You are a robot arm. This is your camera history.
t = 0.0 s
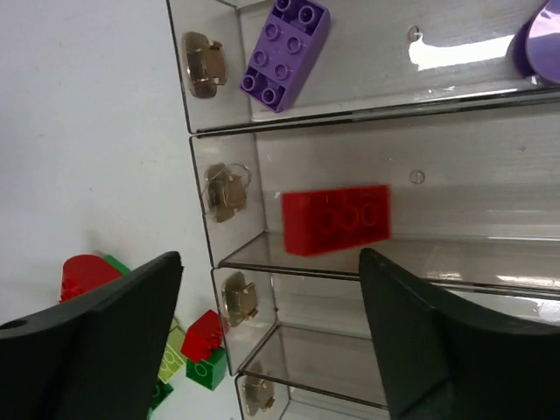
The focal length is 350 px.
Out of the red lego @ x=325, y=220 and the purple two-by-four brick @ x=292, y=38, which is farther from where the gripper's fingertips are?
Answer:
the purple two-by-four brick
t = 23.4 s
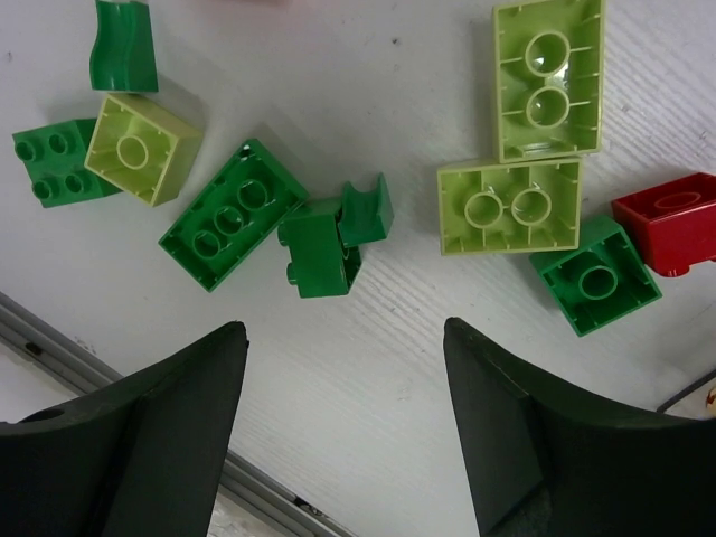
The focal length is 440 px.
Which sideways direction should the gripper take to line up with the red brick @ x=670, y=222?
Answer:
right
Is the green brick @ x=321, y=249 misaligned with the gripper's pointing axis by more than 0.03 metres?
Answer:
no
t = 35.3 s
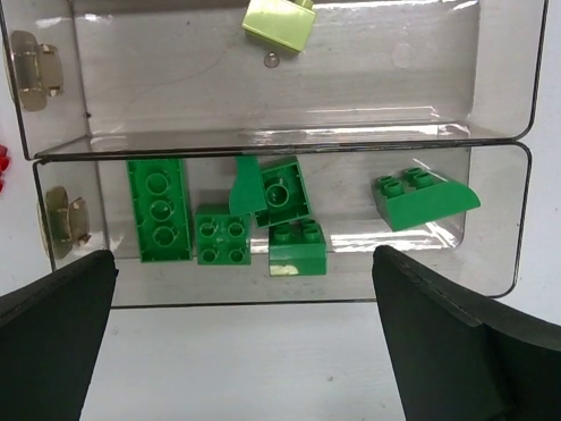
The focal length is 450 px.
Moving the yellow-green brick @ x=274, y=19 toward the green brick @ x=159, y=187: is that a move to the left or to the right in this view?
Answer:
left
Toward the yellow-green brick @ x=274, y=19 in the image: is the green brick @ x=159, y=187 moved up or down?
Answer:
up
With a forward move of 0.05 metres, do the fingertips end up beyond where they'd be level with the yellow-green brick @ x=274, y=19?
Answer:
no
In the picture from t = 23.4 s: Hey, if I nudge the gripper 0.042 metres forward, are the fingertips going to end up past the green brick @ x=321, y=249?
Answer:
yes
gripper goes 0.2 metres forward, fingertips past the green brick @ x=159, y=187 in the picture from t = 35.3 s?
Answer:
yes
